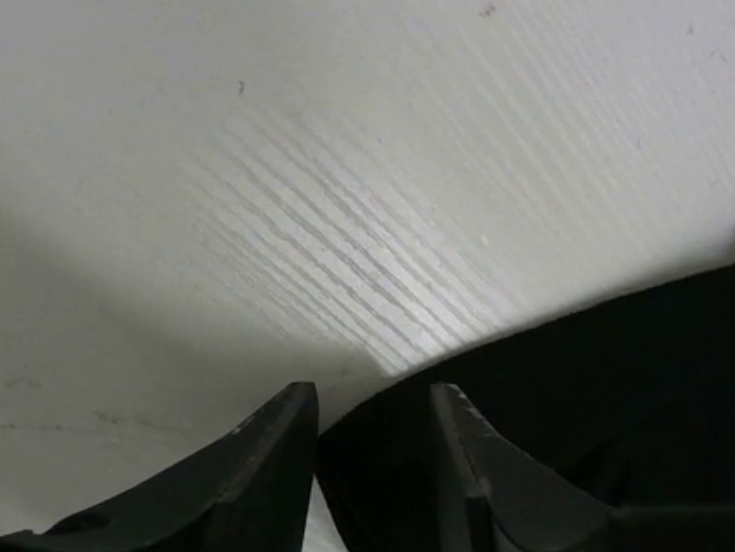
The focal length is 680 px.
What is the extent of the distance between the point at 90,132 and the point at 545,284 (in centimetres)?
11.3

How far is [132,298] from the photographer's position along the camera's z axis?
13.6 centimetres

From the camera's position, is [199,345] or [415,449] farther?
[415,449]

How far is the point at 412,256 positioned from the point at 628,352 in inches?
2.94

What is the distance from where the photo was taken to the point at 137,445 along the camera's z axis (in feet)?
0.456

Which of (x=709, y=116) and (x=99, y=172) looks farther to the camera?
(x=709, y=116)

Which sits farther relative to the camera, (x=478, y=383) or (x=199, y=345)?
(x=478, y=383)

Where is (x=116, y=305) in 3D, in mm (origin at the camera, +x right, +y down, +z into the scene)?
(-50, 6, 135)

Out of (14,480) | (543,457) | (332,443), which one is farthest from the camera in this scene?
(543,457)

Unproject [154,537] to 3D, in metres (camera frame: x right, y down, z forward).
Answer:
(-0.021, 0.026, 0.066)

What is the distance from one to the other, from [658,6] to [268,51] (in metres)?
0.108

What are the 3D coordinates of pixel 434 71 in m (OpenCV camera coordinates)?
(0.015, -0.046, 0.157)

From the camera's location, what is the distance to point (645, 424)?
194mm

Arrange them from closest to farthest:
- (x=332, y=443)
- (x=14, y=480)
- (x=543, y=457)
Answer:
1. (x=14, y=480)
2. (x=332, y=443)
3. (x=543, y=457)

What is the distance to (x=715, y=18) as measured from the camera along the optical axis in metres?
0.190

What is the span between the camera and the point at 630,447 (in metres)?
0.193

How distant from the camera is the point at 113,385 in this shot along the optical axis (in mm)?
136

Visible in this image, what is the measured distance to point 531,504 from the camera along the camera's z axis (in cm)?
7.7

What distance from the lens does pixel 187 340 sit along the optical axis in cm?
14.1

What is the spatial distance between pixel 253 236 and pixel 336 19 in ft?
0.160

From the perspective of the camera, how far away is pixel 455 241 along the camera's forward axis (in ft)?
0.538

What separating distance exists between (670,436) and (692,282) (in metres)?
0.047

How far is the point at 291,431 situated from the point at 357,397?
0.129 ft
